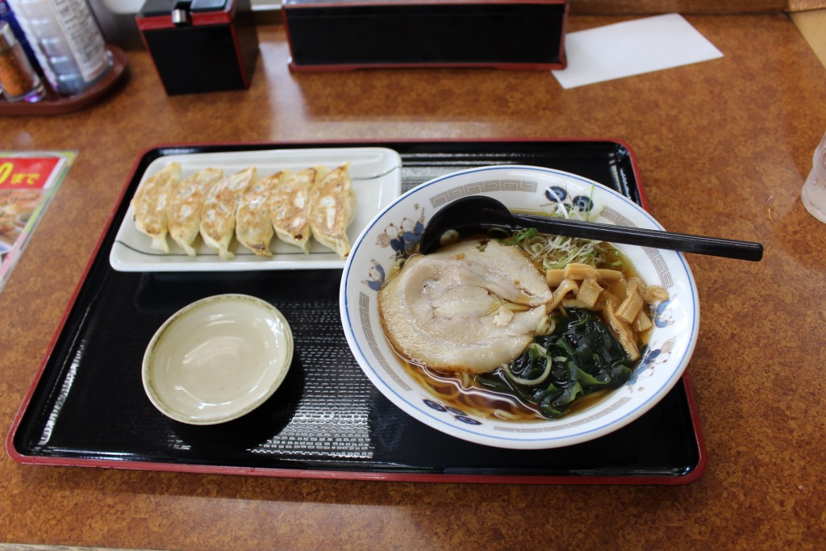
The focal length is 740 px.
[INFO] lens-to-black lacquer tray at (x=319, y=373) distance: 464 mm
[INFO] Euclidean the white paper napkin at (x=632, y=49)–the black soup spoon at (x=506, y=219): 308 mm
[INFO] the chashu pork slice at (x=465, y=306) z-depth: 439 mm
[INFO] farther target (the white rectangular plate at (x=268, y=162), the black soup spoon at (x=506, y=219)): The white rectangular plate
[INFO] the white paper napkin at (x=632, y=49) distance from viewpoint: 675 mm
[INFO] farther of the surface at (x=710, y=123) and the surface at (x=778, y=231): The surface at (x=710, y=123)
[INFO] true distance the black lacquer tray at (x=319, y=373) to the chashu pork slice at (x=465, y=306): 102 mm
